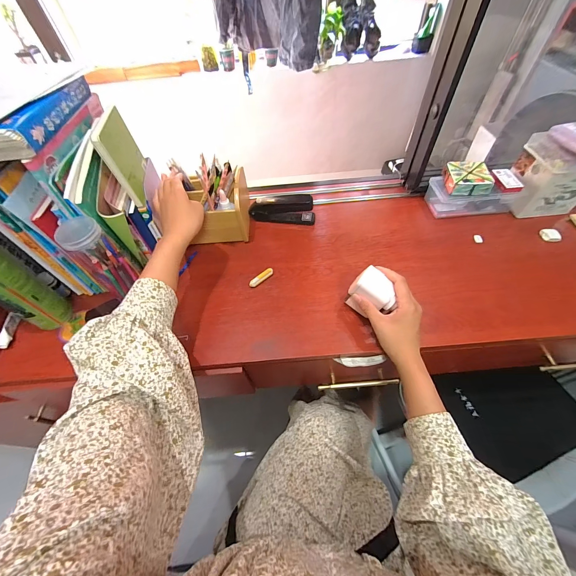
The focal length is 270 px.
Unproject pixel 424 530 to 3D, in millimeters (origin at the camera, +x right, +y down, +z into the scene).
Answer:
(184, 326, 358)

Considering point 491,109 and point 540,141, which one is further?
point 491,109

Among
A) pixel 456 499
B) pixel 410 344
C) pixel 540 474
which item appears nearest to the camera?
pixel 456 499

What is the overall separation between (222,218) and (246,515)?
0.581 metres

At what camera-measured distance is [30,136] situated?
31.9 centimetres

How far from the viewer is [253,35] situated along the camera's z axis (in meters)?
1.099

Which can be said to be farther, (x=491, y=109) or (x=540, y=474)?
(x=491, y=109)

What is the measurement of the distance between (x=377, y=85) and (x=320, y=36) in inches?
17.53

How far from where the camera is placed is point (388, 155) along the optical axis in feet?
6.258

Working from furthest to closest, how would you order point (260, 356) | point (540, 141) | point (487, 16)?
point (487, 16) > point (540, 141) > point (260, 356)

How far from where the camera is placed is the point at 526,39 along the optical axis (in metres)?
1.383

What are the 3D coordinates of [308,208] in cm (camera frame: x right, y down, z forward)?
(4.8, -18.2, 60.7)

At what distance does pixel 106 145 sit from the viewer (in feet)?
1.296

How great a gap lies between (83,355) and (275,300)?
0.310 m

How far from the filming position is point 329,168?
2.012 meters

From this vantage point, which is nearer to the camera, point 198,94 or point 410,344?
point 410,344

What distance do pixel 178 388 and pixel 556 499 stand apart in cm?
85.8

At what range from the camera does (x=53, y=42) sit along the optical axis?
1465mm

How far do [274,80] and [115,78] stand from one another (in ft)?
3.047

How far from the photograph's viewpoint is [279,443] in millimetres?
539

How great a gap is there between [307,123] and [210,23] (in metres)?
0.736

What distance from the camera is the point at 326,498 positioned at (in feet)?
1.592

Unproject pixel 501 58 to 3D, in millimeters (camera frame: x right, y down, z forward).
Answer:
(1205, -1297, 1504)
